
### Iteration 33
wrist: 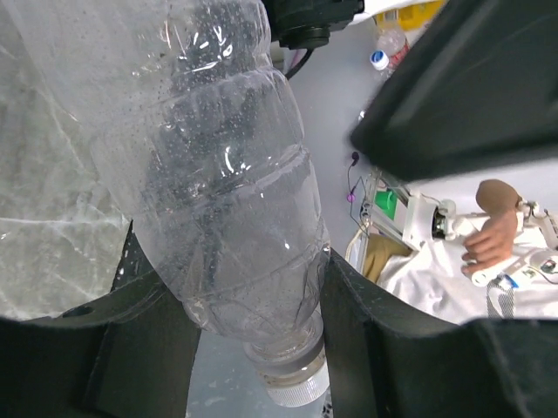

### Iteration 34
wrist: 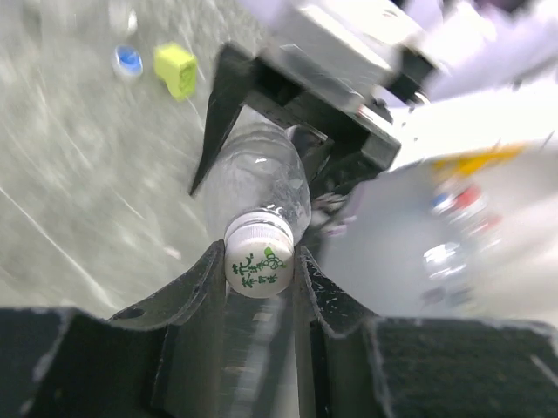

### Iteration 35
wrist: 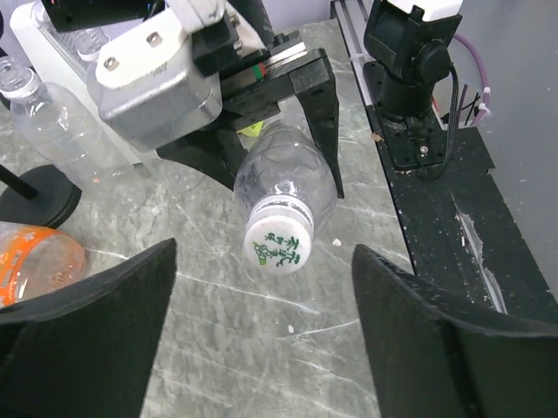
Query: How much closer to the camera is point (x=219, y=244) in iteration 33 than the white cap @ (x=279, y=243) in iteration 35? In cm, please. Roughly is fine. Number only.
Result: 6
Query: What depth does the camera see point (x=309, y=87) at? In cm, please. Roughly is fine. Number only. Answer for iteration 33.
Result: 53
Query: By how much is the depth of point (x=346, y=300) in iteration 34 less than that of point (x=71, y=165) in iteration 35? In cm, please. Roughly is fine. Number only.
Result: 25
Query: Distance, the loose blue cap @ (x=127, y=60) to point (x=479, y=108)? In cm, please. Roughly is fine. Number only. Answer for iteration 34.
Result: 39
